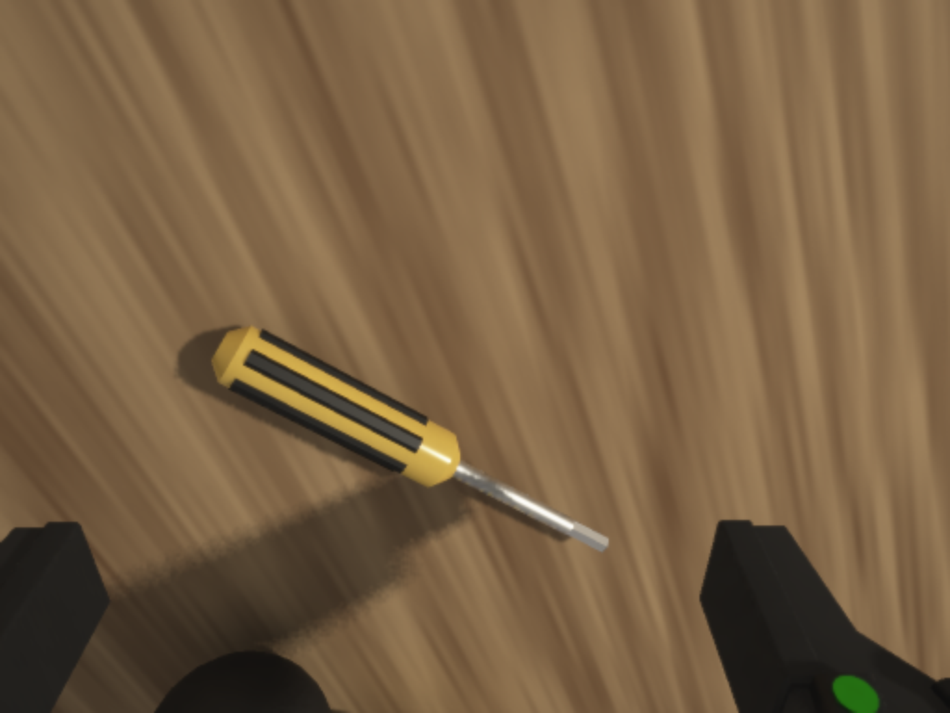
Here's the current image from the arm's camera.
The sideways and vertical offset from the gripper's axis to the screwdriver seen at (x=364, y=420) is 0.01 meters to the left and 0.00 meters up.
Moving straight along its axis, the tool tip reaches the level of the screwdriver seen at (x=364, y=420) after 0.03 meters.
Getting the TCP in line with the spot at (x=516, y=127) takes 0.02 meters to the right and 0.05 meters up.
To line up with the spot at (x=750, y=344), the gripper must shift right.
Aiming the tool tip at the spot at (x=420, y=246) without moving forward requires 0.00 meters to the right and 0.03 meters up.
